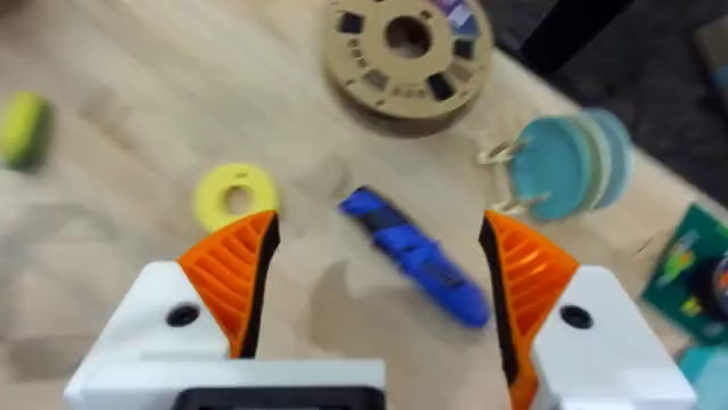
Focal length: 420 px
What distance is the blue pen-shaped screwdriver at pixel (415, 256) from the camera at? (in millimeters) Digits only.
455

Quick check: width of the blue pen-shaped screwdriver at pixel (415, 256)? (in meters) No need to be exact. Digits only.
0.05

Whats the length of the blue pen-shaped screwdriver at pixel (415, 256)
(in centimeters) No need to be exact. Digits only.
20

